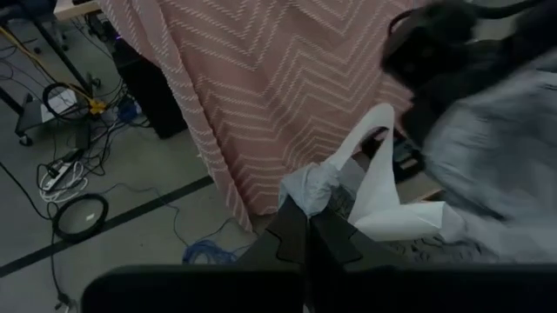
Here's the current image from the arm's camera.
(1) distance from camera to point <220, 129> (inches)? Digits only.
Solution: 38.9
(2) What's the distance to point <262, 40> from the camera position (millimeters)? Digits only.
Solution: 876
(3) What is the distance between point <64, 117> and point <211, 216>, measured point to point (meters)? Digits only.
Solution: 1.482
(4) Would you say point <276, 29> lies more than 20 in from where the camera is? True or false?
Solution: True.
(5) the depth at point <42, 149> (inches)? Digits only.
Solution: 81.6
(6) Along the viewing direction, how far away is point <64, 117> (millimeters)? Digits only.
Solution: 2060
